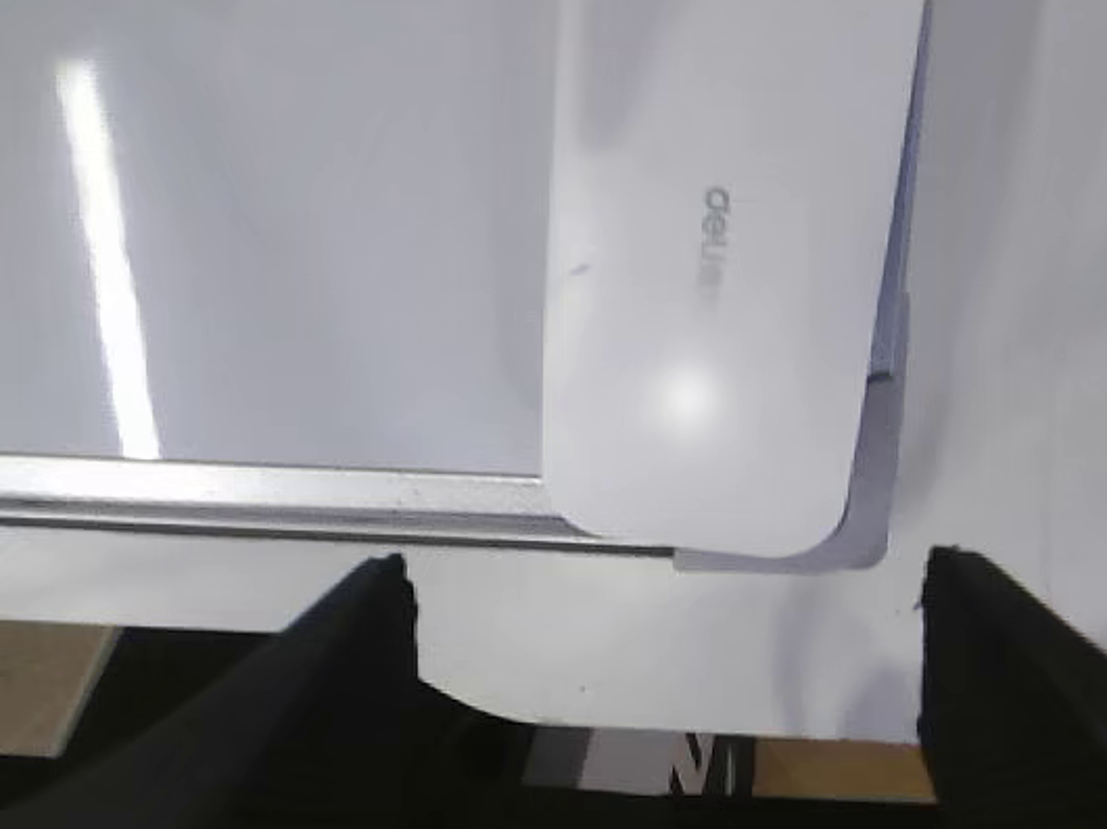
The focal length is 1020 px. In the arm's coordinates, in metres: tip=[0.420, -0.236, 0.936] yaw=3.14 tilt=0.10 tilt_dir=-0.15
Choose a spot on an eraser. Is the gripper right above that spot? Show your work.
Eraser: at (719, 232)
Going straight down, the gripper lands at: (696, 377)
Offset right in the picture ~ 0.004 m
Offset up in the picture ~ 0.027 m
Picture right, in the arm's axes = (cos(yaw), sin(yaw)) = (cos(3.14), sin(3.14)) = (-1.000, 0.002)
Picture up, in the arm's axes = (-sin(yaw), cos(yaw)) = (-0.002, -1.000)
Move = offset right * picture right + offset up * picture up = 0.004 * (-1.000, 0.002) + 0.027 * (-0.002, -1.000) = (-0.004, -0.027) m
Target = tip + move = (0.420, -0.236) + (-0.004, -0.027) = (0.416, -0.263) m
Distance to move = sqrt((-0.004)**2 + (-0.027)**2) = 0.027 m
Lined up (within 0.02 m)? 0.027 >= 0.02, so no
